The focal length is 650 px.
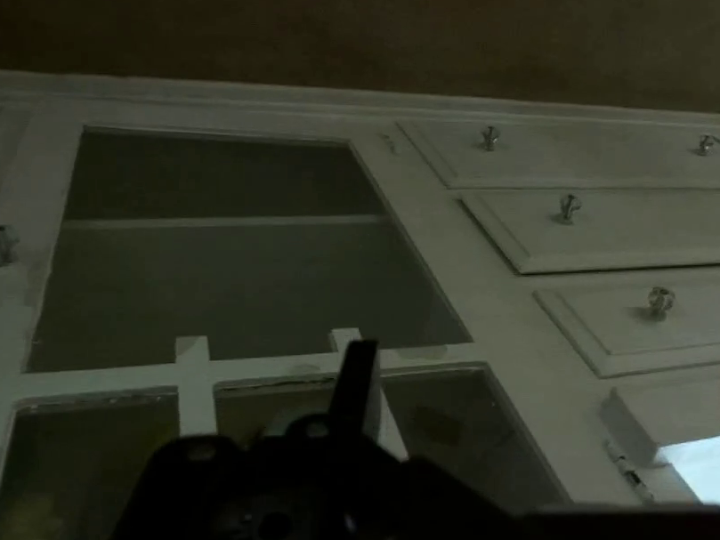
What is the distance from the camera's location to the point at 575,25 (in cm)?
110.7

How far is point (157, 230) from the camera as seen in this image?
69.3 centimetres

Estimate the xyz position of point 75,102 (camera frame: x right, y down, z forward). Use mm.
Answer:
(-378, -224, 928)

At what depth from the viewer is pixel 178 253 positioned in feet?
2.169

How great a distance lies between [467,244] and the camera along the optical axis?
2.344 ft

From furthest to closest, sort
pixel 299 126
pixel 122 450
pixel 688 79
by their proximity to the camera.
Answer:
1. pixel 688 79
2. pixel 299 126
3. pixel 122 450

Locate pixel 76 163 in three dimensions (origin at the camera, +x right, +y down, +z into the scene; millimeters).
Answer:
(-328, -125, 809)

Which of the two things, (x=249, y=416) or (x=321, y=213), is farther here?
(x=321, y=213)

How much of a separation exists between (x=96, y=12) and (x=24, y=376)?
0.635 metres

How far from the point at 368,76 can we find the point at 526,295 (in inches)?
22.80

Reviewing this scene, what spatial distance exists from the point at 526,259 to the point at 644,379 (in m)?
0.183

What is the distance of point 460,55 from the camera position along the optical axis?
1.093m

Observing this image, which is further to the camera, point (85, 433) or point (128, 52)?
point (128, 52)

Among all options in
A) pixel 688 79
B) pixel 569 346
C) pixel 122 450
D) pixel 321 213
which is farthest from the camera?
pixel 688 79

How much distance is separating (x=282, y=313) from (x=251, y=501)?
1.597 ft

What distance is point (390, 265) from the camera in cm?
68.5

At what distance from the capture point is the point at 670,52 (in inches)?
46.39

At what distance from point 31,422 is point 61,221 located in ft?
0.914

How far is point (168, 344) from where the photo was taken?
1.793 feet

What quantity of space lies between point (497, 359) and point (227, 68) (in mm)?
685

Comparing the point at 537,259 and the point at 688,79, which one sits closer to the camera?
the point at 537,259

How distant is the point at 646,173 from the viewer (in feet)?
3.061

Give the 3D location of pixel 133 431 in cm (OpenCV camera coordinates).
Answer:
(-15.1, 11.0, 46.0)
